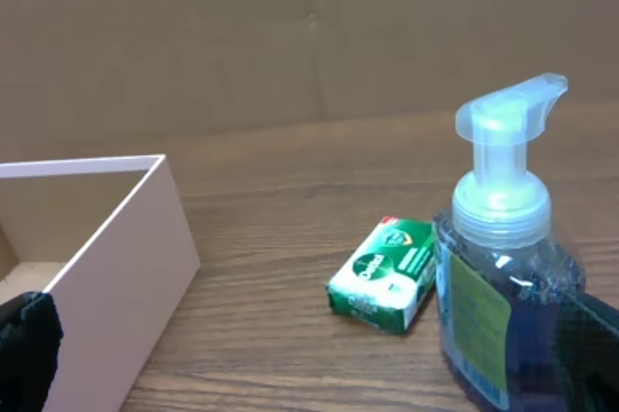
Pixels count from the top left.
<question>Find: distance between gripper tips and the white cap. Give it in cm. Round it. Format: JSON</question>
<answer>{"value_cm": 15}</answer>
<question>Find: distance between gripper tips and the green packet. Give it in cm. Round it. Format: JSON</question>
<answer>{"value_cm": 25}</answer>
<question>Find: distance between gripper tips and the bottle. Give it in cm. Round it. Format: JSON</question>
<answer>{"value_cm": 16}</answer>
